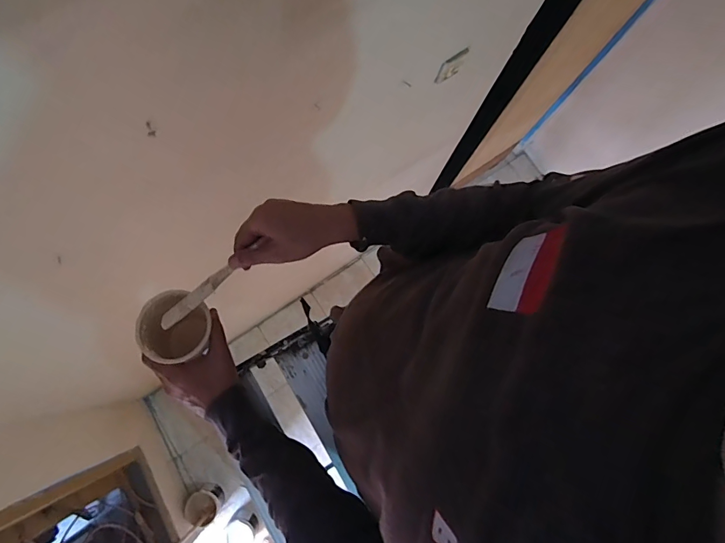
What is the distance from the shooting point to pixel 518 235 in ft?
1.016

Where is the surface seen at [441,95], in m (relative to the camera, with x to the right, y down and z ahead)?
(0.211, -0.488, 1.161)

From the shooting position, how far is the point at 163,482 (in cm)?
201.1

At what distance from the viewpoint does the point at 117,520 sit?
1713mm

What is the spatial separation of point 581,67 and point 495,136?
0.496m

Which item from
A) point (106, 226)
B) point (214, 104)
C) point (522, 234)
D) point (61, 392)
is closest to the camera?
point (522, 234)

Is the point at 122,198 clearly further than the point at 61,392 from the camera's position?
No

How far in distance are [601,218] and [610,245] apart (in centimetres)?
2.2

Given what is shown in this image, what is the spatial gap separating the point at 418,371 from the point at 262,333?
227.6 cm

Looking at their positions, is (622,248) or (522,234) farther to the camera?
(522,234)

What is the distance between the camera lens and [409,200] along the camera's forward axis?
0.472m

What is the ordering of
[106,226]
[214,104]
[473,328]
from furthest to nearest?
1. [106,226]
2. [214,104]
3. [473,328]

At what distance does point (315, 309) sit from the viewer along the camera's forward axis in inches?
103.40

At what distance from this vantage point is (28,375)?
134.6 cm

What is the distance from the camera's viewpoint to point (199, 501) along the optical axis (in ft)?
6.987

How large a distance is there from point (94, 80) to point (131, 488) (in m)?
1.994

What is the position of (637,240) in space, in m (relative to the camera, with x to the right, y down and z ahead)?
(0.143, -0.016, 0.234)

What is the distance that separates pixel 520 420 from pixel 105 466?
81.21 inches

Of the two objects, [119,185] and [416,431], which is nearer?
[416,431]

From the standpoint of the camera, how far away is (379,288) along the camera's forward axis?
45.1 centimetres

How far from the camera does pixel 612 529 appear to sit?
17.8 centimetres

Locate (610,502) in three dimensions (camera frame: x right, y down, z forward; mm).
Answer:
(101, 96, 182)

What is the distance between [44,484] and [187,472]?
0.890 meters
